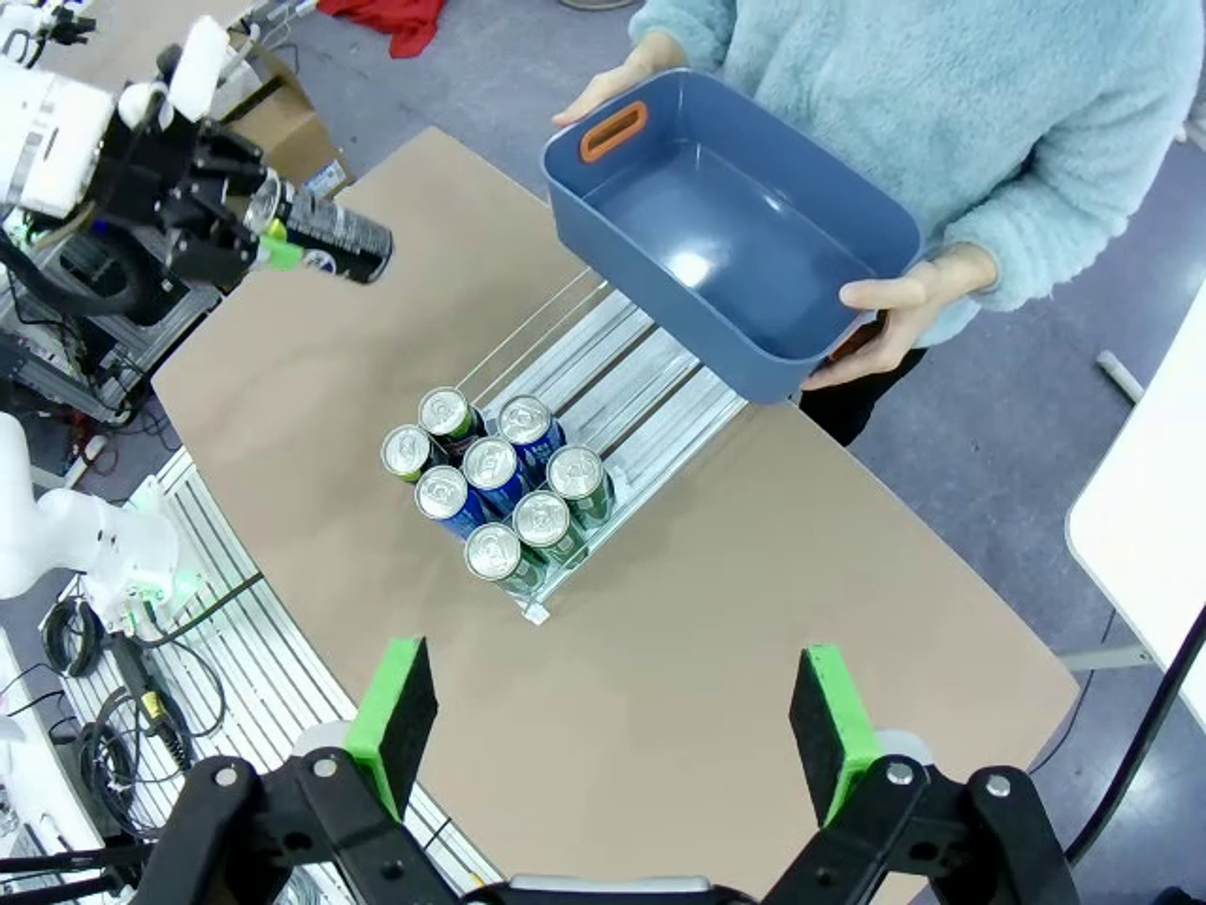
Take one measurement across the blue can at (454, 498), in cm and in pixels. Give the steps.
Physical span ≈ 4.6 cm
Edges: (431, 518), (469, 487)
Apparent span = √((469 - 431)² + (518 - 487)²) = 49 px
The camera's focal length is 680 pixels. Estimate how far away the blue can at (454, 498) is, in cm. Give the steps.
Distance from the camera = focal length × physical span / apparent span = 680 × 4.6 / 49 = 63.8 cm
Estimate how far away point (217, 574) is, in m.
0.921
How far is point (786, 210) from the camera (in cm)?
58.8
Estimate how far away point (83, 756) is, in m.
0.822
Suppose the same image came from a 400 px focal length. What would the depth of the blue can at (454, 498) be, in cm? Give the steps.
Distance from the camera = focal length × physical span / apparent span = 400 × 4.6 / 49 = 37.6 cm
